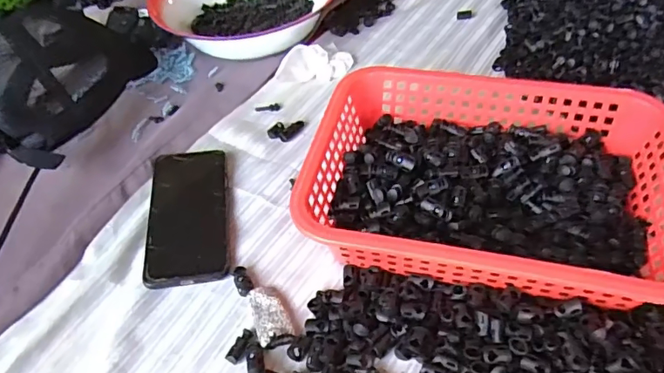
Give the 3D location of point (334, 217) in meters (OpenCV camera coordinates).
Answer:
(0.002, 0.027, 0.437)

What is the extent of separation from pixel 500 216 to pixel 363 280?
12.6 cm

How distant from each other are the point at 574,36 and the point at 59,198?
593 millimetres

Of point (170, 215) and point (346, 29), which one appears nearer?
point (170, 215)

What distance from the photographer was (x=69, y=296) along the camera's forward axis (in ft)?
1.43

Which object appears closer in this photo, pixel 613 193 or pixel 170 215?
pixel 613 193

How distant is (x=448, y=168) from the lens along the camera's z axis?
1.440 feet

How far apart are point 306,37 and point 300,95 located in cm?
12.1

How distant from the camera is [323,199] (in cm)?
43.3

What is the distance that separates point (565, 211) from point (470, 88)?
15.4cm

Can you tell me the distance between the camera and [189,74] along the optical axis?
64.9cm

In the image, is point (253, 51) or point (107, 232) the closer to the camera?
point (107, 232)

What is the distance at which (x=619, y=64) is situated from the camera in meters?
0.54

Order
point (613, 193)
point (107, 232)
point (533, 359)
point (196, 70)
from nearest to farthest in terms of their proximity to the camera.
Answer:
point (533, 359) → point (613, 193) → point (107, 232) → point (196, 70)

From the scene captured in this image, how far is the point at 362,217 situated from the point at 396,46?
32.8cm

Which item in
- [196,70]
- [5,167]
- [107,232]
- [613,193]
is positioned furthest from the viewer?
[196,70]

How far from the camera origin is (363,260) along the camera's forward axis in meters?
0.41

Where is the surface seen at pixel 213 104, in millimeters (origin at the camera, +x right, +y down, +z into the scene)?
(-142, -99, 601)

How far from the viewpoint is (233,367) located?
1.272 ft

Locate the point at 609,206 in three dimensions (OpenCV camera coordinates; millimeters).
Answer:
(223, 16, 402)

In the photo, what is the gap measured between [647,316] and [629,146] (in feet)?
0.53

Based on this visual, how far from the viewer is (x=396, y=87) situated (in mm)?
502

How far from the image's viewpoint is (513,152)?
1.483ft
